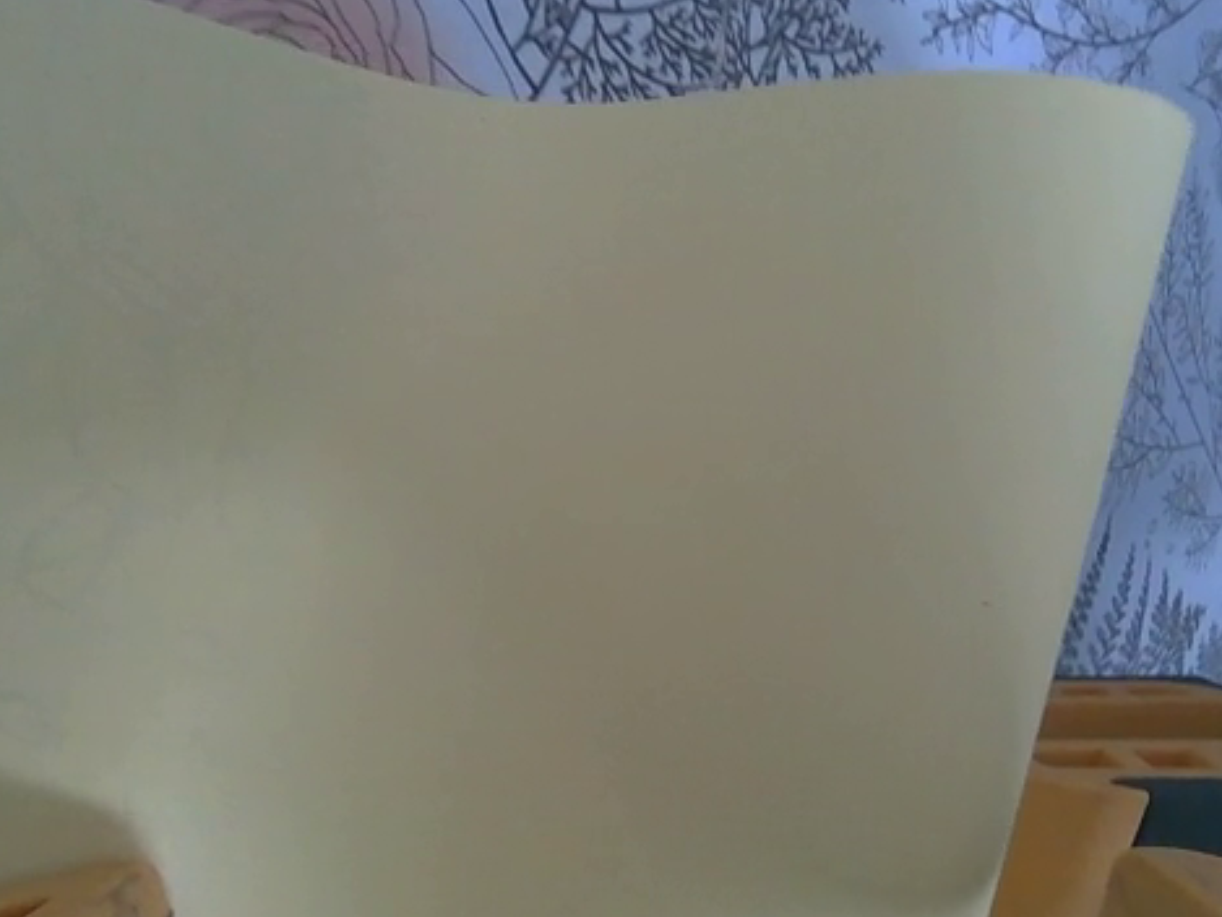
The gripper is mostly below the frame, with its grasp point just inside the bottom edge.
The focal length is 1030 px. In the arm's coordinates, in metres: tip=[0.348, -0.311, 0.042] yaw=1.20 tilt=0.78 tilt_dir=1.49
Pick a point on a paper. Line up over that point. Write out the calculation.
Paper: at (509, 535)
Spot straight below the gripper: (459, 799)
Error right in the image: about 0.008 m
Error up in the image: about 0.029 m
Image right, in the arm's axes = (cos(yaw), sin(yaw)) = (cos(1.20), sin(1.20)) = (0.362, 0.932)
Image up, in the arm's axes = (-sin(yaw), cos(yaw)) = (-0.932, 0.362)
Move = error right * image right + error up * image up = 0.008 * (0.362, 0.932) + 0.029 * (-0.932, 0.362) = (-0.024, 0.018) m
New position = tip + move = (0.348, -0.311) + (-0.024, 0.018) = (0.324, -0.293) m
Length of the move = sqrt((-0.024)^2 + 0.018^2) = 0.030 m
Lined up already (within 0.02 m)? 0.030 >= 0.02, so no
